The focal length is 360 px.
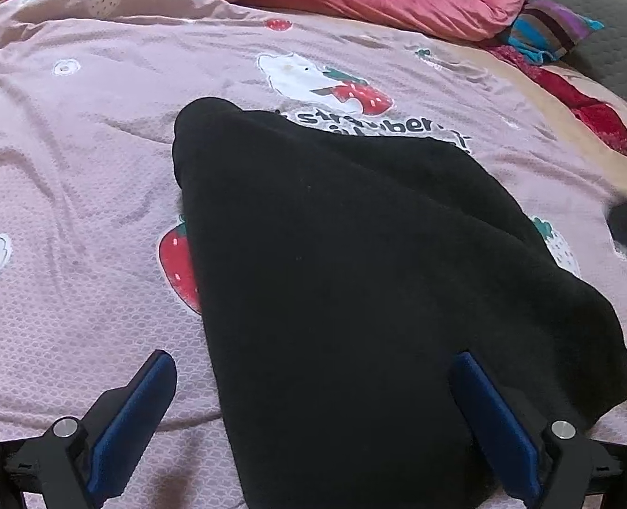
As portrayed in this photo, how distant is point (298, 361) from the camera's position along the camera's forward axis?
0.412ft

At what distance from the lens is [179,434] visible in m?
0.13

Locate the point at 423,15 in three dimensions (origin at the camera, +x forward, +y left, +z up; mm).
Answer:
(793, -306, 665)

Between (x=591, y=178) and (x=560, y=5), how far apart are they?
3.653 ft

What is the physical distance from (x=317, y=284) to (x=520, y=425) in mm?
94

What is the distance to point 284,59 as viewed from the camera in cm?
39.8

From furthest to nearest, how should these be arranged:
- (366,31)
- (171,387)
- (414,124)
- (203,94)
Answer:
(366,31)
(414,124)
(203,94)
(171,387)

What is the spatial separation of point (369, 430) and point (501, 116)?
0.51 meters

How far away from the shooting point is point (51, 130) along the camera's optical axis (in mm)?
216

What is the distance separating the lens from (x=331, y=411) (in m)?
0.12

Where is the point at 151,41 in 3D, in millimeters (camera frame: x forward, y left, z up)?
(353, 202, 268)

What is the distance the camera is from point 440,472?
105 millimetres

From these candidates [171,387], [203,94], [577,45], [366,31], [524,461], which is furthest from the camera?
[577,45]

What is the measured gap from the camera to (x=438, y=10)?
817mm

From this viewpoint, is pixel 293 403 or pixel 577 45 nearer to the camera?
pixel 293 403

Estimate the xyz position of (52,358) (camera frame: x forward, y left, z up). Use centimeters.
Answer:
(13.1, 12.4, -4.9)

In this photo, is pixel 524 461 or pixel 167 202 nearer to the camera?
pixel 524 461

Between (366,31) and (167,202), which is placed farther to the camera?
(366,31)

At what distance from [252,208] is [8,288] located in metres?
0.15

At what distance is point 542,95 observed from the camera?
0.79 m

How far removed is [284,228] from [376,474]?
0.351 feet

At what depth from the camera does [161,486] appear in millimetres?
112

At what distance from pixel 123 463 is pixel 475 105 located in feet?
1.79
